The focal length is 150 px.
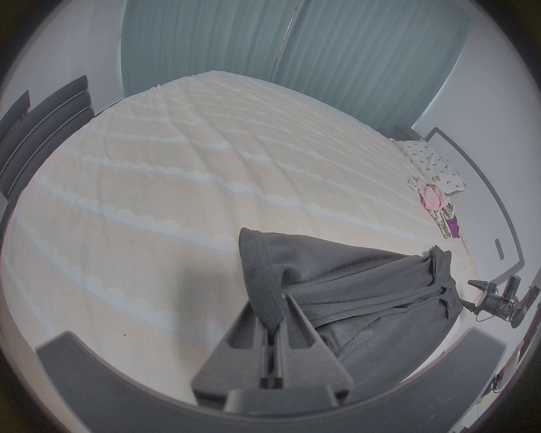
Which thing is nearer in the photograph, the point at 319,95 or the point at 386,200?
the point at 386,200

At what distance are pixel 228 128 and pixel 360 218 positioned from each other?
298mm

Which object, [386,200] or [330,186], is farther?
[386,200]

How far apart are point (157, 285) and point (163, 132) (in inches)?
9.80

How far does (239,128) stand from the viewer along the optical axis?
266 millimetres

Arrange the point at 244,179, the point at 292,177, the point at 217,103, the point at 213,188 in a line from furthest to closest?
the point at 217,103, the point at 292,177, the point at 244,179, the point at 213,188

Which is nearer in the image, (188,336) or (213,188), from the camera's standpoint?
(188,336)

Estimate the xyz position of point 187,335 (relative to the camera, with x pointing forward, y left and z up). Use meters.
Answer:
(0.084, 0.063, -0.092)

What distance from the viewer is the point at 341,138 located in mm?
441

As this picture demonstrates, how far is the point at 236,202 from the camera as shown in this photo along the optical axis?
0.165 metres

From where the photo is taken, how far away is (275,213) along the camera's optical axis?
0.564 feet

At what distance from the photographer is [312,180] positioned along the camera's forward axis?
236mm

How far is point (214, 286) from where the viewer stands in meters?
0.112

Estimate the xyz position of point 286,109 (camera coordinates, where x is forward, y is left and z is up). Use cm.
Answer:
(44.8, -6.2, 38.3)

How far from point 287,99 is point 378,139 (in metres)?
0.679

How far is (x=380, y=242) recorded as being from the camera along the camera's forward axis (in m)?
0.210

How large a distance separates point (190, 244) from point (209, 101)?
0.407m

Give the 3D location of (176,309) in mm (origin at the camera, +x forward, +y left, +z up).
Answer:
(93, 74, -74)

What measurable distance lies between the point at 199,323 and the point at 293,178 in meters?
0.215

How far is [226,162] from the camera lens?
0.646ft

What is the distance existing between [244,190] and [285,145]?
162 millimetres

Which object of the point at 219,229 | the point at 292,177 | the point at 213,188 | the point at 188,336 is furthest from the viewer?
the point at 292,177

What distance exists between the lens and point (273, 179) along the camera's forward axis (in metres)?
0.204
